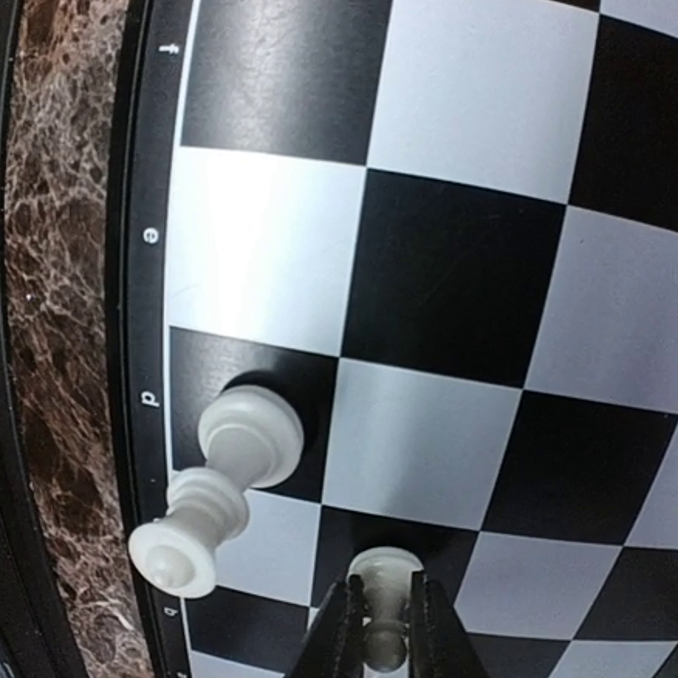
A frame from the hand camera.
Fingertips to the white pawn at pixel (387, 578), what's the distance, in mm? around 5 mm
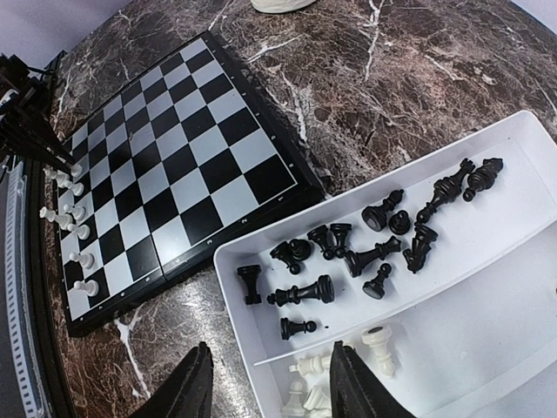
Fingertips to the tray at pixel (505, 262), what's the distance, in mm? around 182 mm
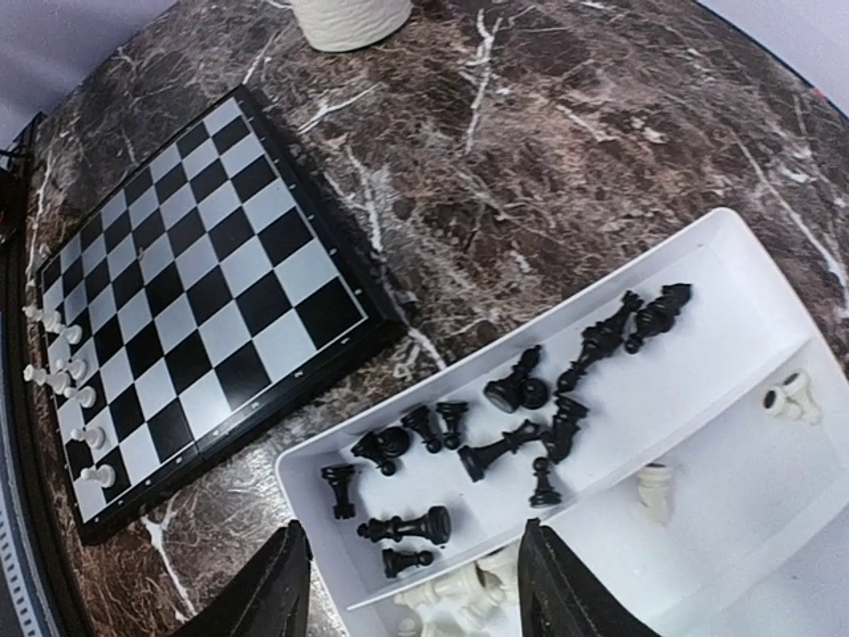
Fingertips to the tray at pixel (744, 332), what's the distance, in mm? around 212 mm
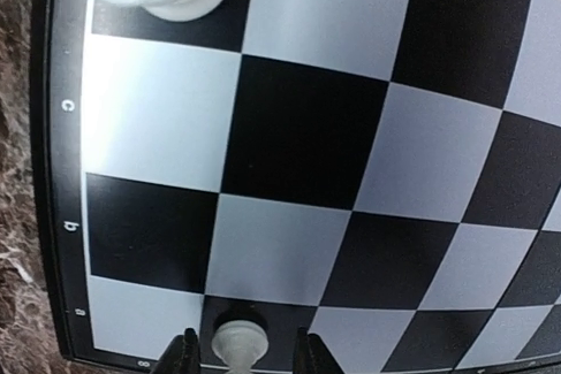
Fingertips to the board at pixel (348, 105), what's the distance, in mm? around 66 mm
